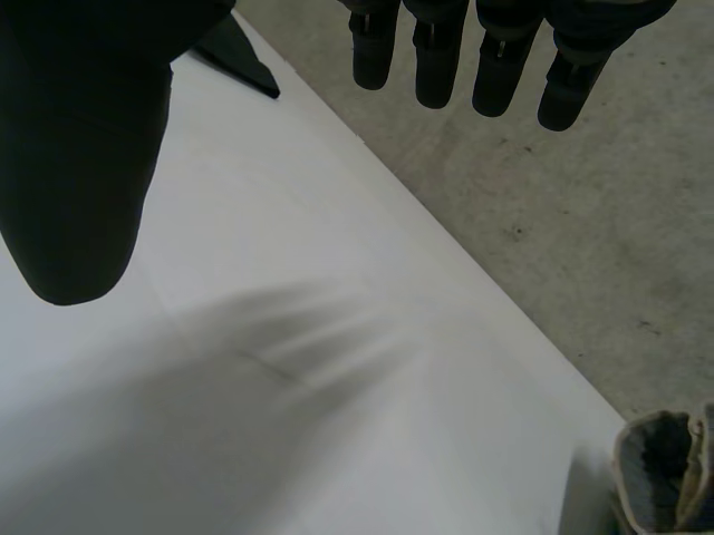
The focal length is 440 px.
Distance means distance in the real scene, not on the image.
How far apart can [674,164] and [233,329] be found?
22.98 inches

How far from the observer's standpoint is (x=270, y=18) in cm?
84.4

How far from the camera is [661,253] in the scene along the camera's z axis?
1.839 feet

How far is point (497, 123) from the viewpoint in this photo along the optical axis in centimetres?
65.1

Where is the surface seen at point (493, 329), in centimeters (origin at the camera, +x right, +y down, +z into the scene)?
(16.1, 7.5, 50.3)

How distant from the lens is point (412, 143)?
2.362 feet

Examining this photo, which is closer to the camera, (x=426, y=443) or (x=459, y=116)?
(x=426, y=443)

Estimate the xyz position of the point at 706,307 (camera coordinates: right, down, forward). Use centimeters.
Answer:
(44.0, 5.4, 54.2)

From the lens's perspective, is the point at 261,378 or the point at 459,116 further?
the point at 459,116

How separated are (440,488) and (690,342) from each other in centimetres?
48.7

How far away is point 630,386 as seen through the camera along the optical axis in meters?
0.590

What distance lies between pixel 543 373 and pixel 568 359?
148 mm

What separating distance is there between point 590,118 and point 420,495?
0.556m

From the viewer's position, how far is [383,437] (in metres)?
0.250

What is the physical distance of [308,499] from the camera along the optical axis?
19.0cm

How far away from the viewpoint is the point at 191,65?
46.7 cm

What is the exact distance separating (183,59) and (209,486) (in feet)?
1.450

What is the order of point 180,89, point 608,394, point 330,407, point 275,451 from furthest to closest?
point 608,394 → point 180,89 → point 330,407 → point 275,451

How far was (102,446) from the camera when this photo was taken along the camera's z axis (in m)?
0.153

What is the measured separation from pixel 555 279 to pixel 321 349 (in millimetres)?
473

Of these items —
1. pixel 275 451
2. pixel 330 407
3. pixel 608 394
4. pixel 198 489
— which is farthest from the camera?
pixel 608 394

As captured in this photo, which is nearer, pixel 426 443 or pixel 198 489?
pixel 198 489

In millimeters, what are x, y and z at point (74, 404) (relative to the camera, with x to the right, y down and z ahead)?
(-100, 51, 157)
